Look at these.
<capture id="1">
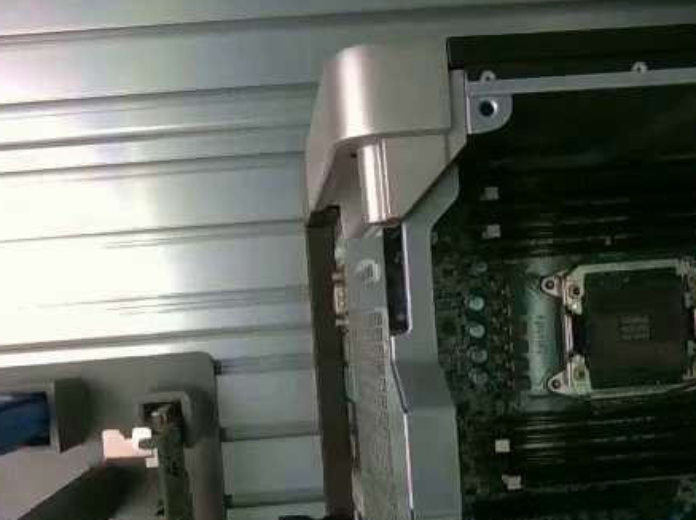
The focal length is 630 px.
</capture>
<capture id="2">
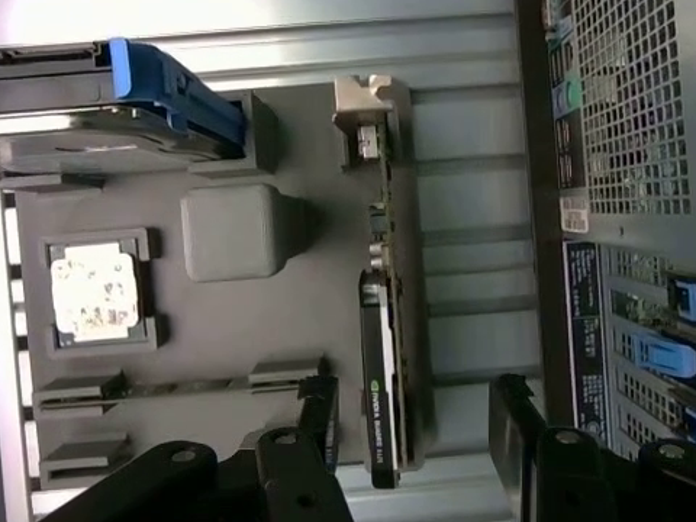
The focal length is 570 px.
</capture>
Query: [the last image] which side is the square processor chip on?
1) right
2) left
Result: 2
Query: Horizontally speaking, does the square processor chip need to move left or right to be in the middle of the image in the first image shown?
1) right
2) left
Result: 2
